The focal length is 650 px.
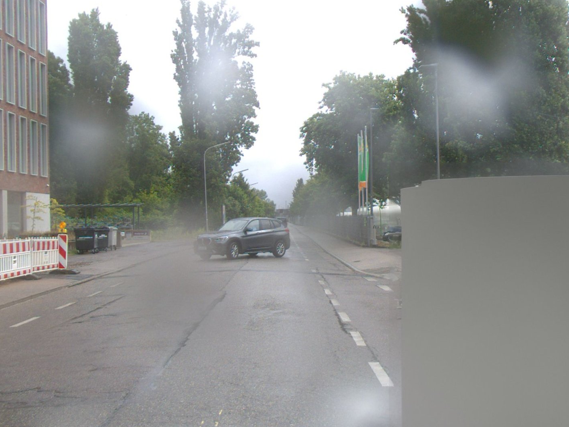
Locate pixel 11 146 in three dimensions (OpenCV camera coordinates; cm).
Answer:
(-1431, -336, 3471)

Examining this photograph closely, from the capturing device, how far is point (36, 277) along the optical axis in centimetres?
1838

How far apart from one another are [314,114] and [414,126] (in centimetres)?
1628

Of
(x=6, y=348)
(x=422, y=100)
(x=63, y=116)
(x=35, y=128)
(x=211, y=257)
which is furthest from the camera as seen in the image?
(x=63, y=116)

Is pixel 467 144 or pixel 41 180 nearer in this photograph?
pixel 467 144

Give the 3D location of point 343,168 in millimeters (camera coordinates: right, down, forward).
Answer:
(4444, -3211, 48402)

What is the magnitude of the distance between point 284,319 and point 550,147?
1608 centimetres

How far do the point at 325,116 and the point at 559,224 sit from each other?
28176 millimetres

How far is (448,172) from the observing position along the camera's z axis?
34567 millimetres

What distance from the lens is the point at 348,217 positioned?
1848 inches

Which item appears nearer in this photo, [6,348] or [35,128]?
[6,348]

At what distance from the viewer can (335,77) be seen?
4974 centimetres

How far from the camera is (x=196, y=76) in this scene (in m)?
80.3

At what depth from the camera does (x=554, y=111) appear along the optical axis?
69.6 feet

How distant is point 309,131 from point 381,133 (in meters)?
6.20

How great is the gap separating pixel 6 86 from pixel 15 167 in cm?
403

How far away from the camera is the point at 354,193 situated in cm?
4711

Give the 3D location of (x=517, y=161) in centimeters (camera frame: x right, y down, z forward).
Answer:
(809, -170, 2230)

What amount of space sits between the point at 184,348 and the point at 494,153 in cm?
1805

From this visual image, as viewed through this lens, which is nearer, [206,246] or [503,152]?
[503,152]

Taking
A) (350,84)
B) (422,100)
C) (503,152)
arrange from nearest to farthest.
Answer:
1. (503,152)
2. (422,100)
3. (350,84)

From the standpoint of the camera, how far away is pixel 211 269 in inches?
673

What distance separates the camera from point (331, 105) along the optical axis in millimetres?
48746
